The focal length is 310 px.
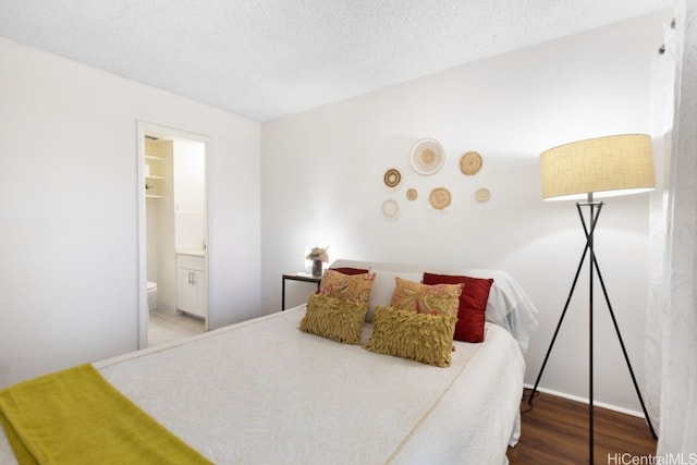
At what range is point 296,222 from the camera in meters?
3.75

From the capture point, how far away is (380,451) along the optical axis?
0.94 metres

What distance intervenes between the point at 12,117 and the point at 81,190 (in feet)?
2.06

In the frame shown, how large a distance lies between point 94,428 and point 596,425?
2.56 meters

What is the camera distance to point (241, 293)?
12.8ft

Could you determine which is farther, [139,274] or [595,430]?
[139,274]

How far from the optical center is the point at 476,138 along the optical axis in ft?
8.37

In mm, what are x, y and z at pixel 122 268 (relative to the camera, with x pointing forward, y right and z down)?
(2871, -2063, 328)

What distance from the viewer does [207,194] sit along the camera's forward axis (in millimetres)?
3559

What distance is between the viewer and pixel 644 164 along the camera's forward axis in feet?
5.16

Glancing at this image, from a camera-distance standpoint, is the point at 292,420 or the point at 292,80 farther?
the point at 292,80

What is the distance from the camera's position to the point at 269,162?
402cm

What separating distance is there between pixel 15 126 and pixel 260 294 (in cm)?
274

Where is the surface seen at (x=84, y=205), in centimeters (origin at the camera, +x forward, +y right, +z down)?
(264, -222, -23)

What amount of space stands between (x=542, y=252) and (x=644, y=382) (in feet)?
3.15

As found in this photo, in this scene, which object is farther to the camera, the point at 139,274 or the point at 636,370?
the point at 139,274

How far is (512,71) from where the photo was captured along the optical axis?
2.40m

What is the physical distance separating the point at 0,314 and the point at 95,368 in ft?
5.06

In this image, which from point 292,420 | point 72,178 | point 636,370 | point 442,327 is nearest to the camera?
point 292,420

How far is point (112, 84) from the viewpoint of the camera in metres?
2.78

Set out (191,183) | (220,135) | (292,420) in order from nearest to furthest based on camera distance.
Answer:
(292,420) < (220,135) < (191,183)

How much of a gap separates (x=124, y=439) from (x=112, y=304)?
229 centimetres

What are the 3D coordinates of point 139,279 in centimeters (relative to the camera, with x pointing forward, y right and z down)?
(297, -197, 44)
